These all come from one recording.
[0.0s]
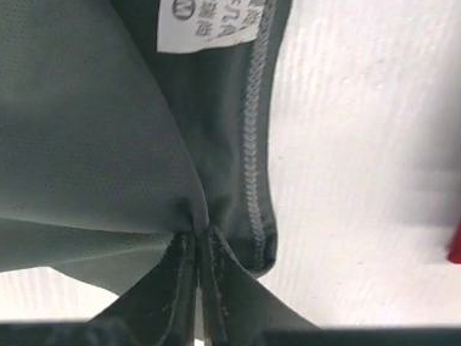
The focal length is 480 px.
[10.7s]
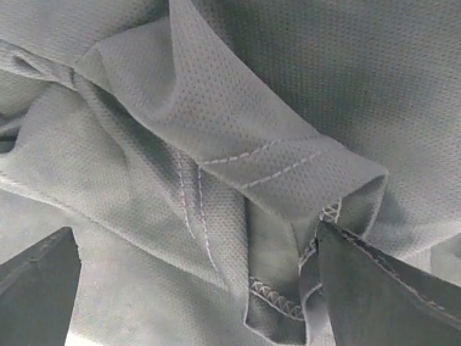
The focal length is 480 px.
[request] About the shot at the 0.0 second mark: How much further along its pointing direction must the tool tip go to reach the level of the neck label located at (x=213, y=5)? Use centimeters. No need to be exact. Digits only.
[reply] 4
